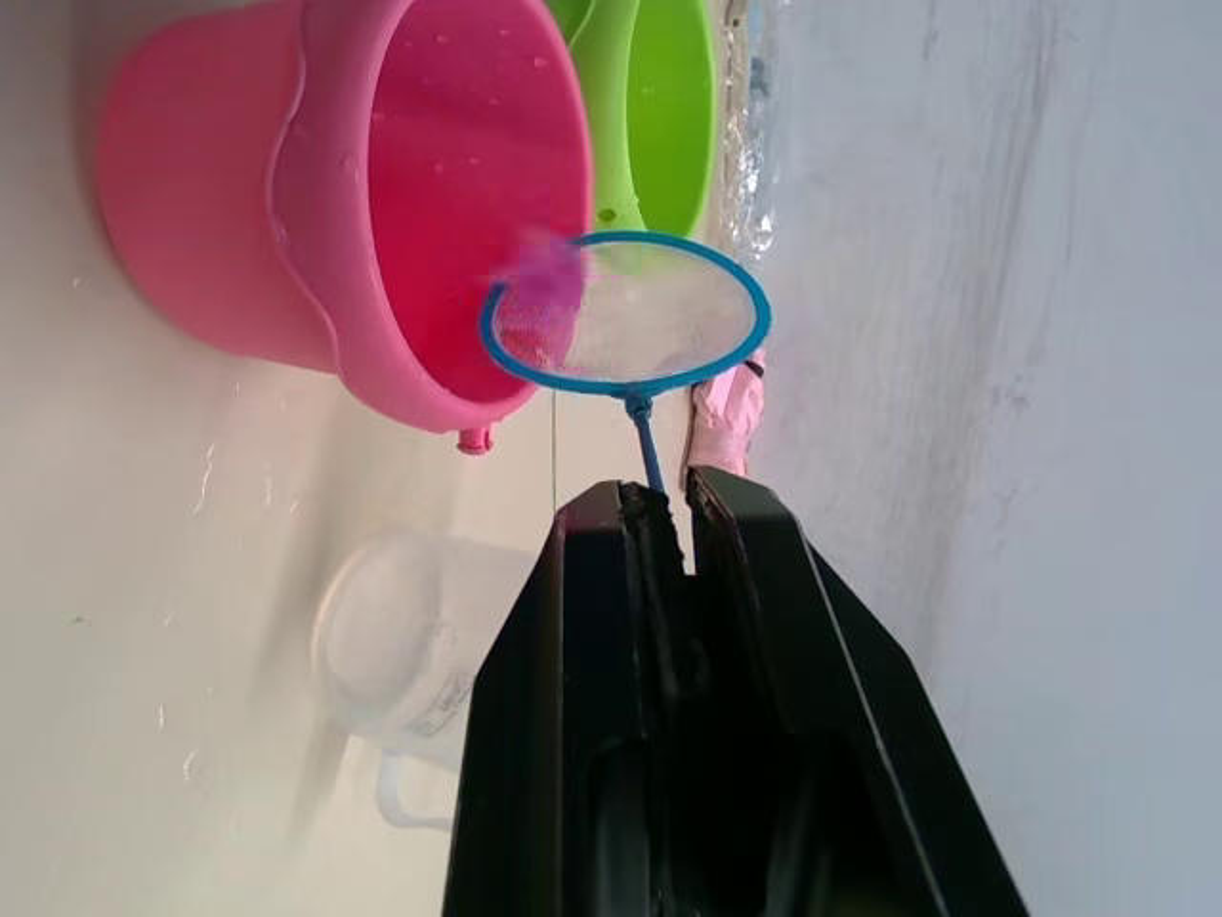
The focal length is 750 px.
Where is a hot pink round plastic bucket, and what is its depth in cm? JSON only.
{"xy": [325, 170], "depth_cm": 13.5}
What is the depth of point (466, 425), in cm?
18.5
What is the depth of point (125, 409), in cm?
19.6
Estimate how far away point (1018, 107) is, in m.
0.681
